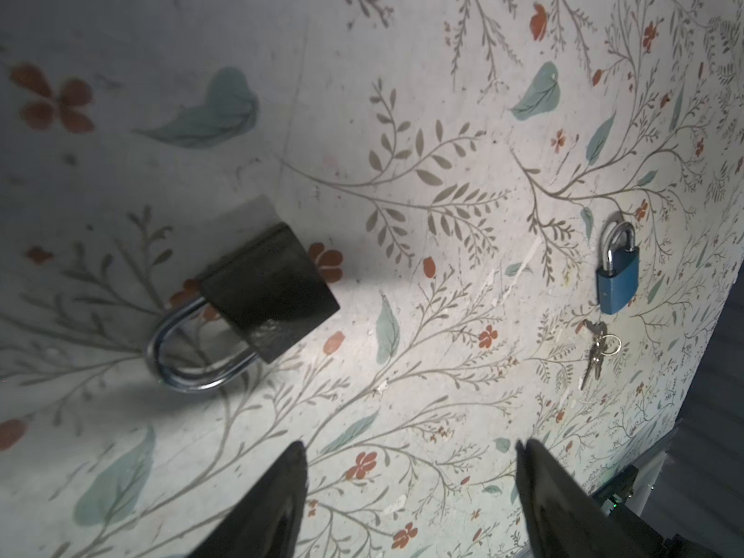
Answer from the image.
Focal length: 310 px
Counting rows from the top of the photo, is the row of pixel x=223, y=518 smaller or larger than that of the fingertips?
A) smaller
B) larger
B
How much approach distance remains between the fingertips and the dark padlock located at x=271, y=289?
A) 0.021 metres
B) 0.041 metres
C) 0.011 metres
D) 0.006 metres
A
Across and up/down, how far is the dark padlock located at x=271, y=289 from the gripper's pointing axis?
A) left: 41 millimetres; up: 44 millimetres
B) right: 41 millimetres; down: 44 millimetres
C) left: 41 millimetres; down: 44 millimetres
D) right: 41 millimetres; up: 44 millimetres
A
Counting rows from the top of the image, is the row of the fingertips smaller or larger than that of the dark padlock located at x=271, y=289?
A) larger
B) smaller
A
